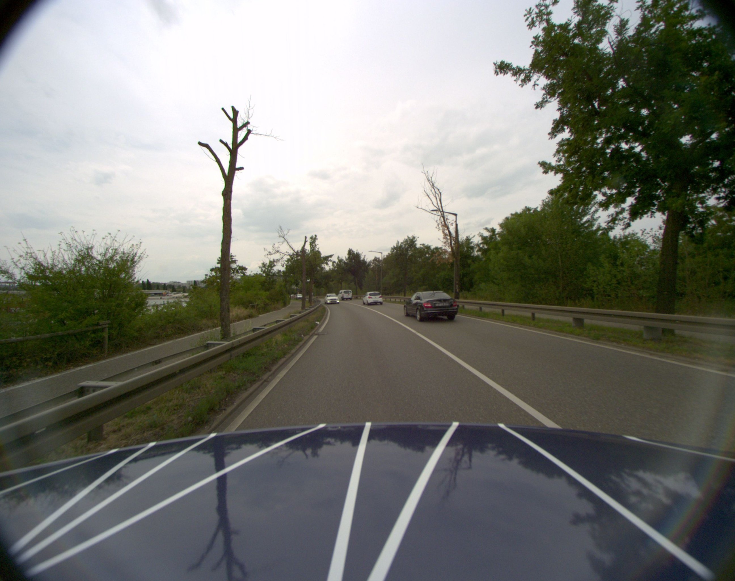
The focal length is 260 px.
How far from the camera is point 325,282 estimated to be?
248ft

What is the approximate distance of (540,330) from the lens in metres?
10.2

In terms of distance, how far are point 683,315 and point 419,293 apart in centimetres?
3621

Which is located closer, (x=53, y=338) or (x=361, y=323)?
(x=53, y=338)

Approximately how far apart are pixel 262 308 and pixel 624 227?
18.5 meters

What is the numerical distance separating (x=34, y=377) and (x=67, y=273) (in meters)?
2.27

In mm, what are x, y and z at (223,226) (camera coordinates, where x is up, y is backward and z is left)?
(1434, -5557, 3123)

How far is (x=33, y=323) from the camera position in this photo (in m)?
5.21

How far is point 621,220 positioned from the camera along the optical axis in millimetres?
6836

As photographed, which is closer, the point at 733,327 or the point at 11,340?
the point at 11,340

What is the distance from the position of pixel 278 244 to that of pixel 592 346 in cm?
1671

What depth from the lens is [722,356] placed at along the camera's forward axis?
5.57 m

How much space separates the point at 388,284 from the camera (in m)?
61.8

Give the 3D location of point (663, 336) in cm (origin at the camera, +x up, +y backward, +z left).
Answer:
(-92, -549, -626)

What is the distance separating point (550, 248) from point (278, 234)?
18220 mm

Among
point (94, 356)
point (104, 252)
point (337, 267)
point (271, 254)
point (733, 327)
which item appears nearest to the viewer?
point (94, 356)

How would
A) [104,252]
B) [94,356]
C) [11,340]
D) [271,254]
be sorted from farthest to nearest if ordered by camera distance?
[271,254]
[104,252]
[94,356]
[11,340]

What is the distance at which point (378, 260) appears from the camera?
7385 cm

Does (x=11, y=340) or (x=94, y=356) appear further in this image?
(x=94, y=356)

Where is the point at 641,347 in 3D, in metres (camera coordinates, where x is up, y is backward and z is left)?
(-1.40, -6.71, -7.08)

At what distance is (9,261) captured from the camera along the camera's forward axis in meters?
5.04

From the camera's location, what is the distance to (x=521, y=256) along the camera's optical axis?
67.0ft

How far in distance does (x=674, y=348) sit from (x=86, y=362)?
13.3 meters
